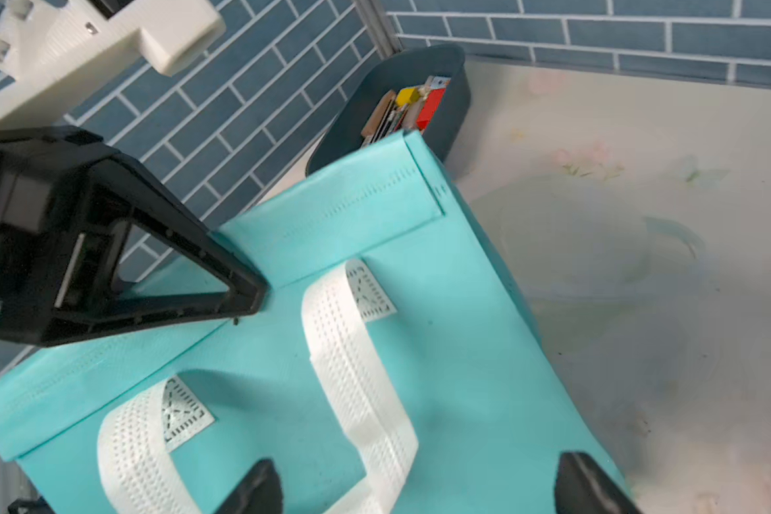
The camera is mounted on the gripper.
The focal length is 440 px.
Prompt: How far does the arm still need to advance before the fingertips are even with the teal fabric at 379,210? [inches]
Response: About 4.3in, forward only.

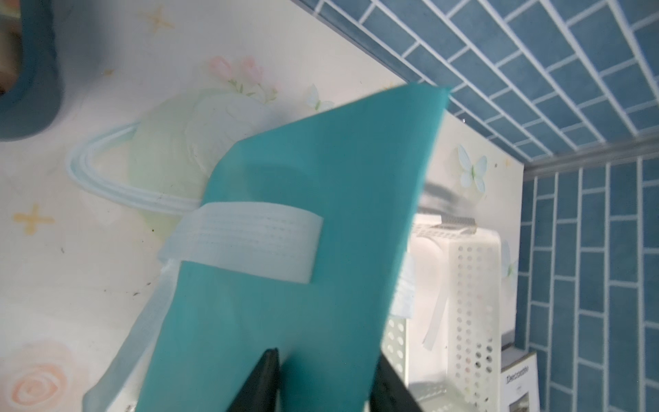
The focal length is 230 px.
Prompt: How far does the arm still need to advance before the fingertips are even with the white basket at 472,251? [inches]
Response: About 10.4in, forward only.

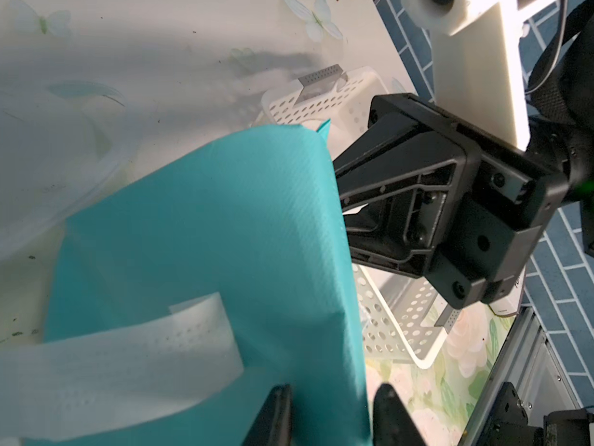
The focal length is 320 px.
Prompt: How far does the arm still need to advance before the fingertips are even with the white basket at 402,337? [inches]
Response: About 6.5in, forward only.

